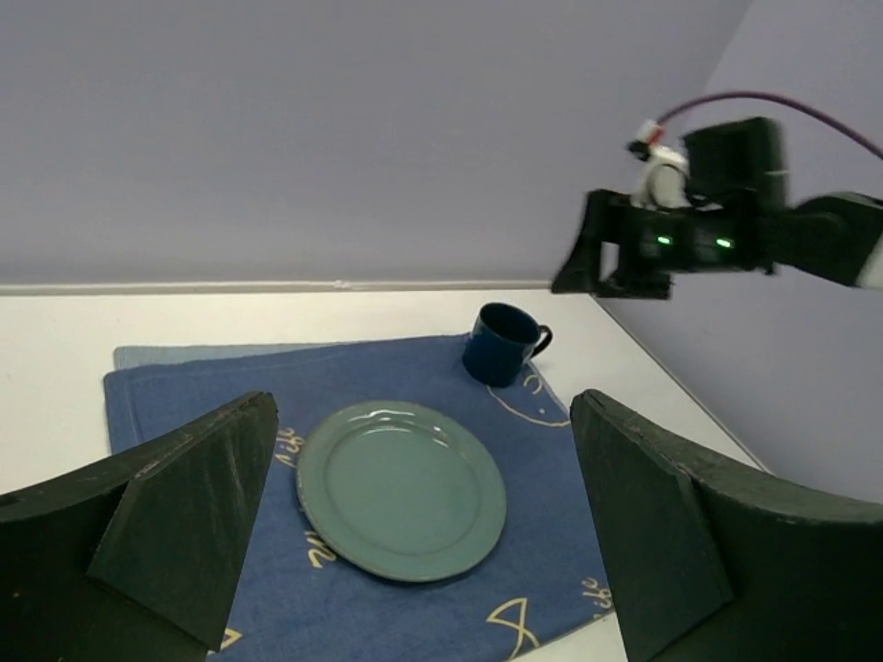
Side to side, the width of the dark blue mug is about 8.6 cm.
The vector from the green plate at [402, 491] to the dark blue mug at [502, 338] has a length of 24.3 cm.
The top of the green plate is 1.8 cm above the table.
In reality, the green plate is 21.5 cm wide.
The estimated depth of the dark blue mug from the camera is 69.4 cm.
